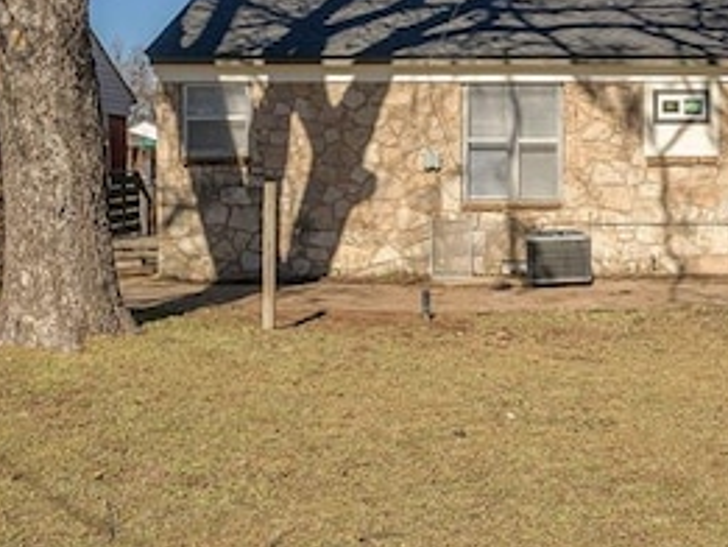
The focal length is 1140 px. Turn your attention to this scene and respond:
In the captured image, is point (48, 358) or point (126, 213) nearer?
point (48, 358)

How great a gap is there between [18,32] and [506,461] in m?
5.23

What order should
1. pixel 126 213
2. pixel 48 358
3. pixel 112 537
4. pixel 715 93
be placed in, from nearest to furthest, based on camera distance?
pixel 112 537, pixel 48 358, pixel 715 93, pixel 126 213

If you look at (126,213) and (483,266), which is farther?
(126,213)

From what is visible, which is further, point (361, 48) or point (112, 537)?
point (361, 48)

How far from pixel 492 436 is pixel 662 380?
1.90 metres

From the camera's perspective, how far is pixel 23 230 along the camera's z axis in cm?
883

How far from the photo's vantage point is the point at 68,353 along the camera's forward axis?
864cm

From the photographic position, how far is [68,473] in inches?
223

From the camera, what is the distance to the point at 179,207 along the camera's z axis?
1418cm

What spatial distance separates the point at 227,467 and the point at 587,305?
6473 mm

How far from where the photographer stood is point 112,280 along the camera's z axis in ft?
29.9

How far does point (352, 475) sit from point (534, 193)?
28.9 feet

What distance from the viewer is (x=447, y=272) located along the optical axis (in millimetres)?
13733

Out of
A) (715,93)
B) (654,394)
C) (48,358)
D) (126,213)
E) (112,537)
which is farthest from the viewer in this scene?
(126,213)

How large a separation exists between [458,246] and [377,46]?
2638 mm

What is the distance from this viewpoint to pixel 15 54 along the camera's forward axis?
8.74 meters

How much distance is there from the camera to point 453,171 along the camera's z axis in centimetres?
1381

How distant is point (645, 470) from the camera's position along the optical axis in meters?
5.33

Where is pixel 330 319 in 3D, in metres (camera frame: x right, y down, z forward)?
(-0.28, 0.41, 10.59)

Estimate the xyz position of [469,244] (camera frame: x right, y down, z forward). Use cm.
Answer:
(128, -35, 1372)

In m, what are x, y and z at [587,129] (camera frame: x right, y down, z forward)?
(2.71, -1.74, 13.59)

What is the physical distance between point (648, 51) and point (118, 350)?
7659 millimetres
